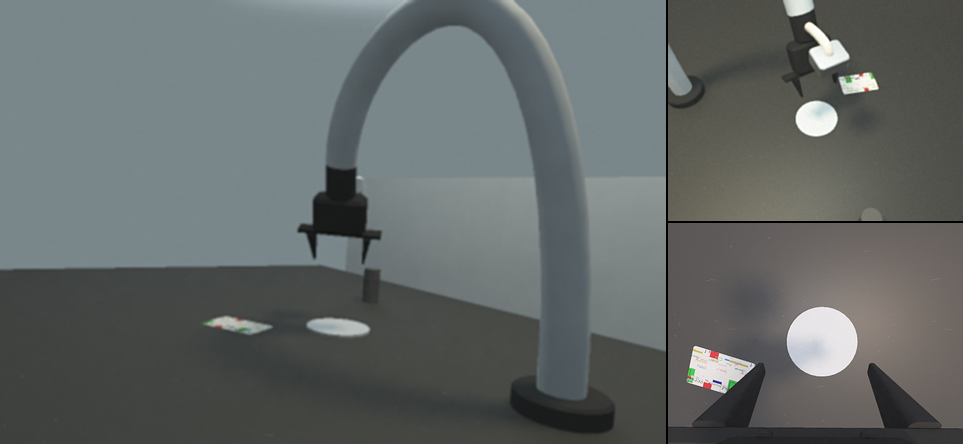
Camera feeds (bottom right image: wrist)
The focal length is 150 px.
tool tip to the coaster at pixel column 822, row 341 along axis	8.9 cm
